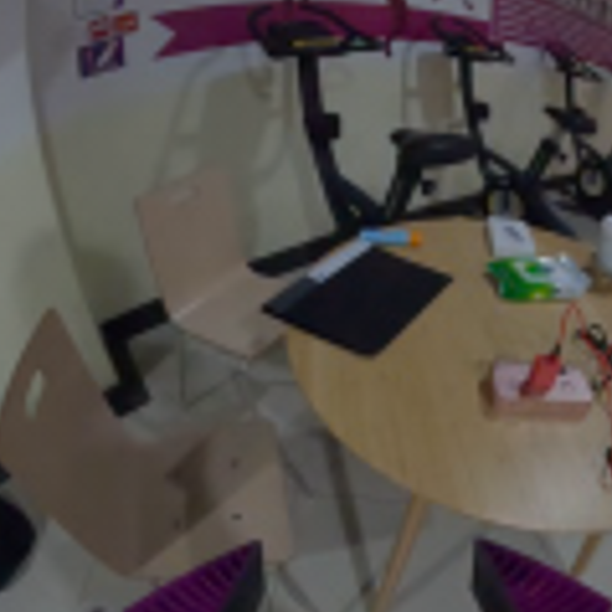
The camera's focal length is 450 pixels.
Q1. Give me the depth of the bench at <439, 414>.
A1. 0.600 m.

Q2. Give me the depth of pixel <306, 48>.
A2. 1.547 m.

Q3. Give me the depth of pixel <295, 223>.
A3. 2.483 m.

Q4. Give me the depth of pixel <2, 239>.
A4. 1.144 m.

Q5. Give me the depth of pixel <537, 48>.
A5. 2.786 m.

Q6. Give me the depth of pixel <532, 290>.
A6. 0.815 m.

